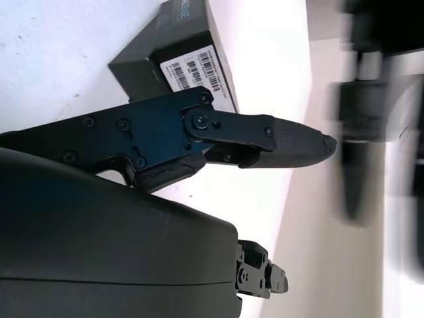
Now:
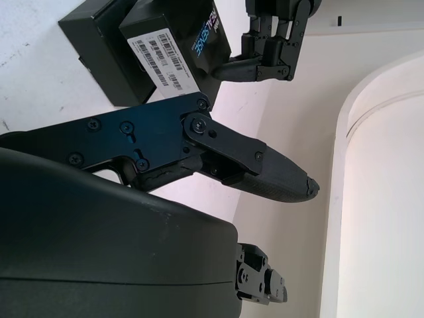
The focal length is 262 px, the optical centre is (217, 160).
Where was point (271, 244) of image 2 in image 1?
[316, 261]
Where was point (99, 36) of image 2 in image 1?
[152, 77]
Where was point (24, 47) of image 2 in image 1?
[74, 99]
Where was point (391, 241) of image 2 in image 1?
out of view
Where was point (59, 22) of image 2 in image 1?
[109, 65]
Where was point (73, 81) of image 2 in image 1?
hidden
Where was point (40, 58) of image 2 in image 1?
[90, 107]
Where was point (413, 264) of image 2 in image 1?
out of view
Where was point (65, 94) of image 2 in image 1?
hidden
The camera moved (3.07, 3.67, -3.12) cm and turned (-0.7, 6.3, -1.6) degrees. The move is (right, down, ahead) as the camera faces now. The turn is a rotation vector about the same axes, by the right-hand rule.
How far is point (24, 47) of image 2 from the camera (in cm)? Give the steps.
Same point in image 1: (74, 99)
Lens distortion: small
Corrected for the turn = (74, 99) rotated by (0.7, -6.3, 1.6) degrees = (36, 87)
Parallax in y = 87 - 47 = 40 px
Pixels from centre = 87 - 160 = -73 px
Depth = (focal length * move down - pixels from centre * move ahead) / parallax = (262 * 3.67 - (-73) * (-3.12)) / 40 = (961.54 - 227.76) / 40 = 733.78 / 40 = 18.3 cm
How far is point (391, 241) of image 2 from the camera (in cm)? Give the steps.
Same point in image 1: out of view, so can't triangulate
Depth ≈ 79.6 cm
